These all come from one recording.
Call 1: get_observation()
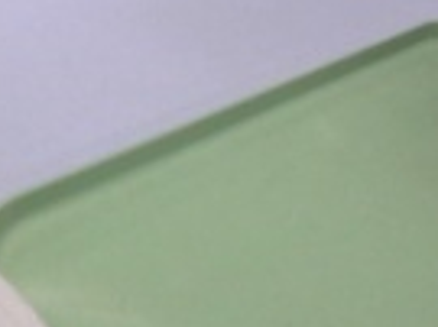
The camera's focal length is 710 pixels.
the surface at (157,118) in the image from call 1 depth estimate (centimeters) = 36
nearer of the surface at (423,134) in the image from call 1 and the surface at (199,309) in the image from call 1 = surface at (199,309) in the image from call 1
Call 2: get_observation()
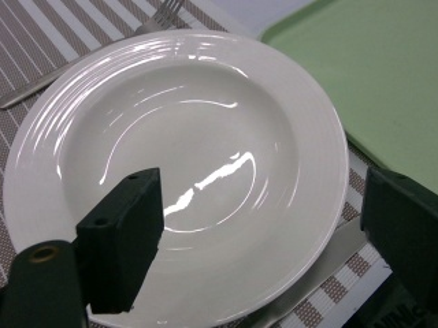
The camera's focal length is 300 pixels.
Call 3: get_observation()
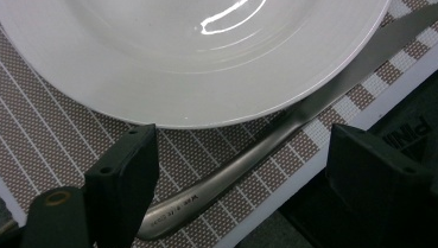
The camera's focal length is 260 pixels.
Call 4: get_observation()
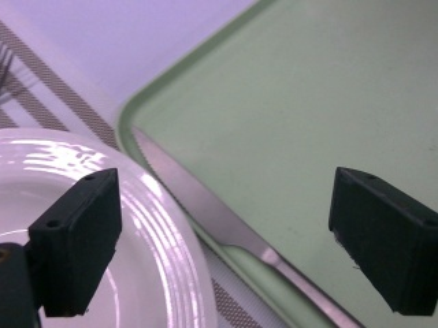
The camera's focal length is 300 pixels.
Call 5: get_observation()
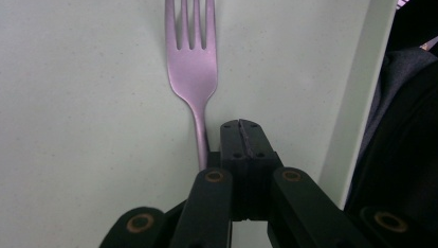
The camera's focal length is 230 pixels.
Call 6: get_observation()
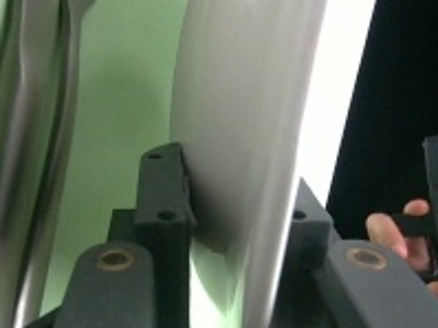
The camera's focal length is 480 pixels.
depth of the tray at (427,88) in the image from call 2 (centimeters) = 24
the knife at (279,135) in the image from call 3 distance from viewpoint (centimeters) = 15
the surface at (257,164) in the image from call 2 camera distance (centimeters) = 21
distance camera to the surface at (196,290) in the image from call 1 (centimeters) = 28
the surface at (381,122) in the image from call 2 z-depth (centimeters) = 23
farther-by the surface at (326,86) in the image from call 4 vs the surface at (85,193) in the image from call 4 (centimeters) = 16
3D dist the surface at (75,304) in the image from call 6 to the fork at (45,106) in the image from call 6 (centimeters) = 6
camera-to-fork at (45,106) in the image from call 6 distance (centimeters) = 11
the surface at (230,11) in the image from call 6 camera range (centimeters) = 8
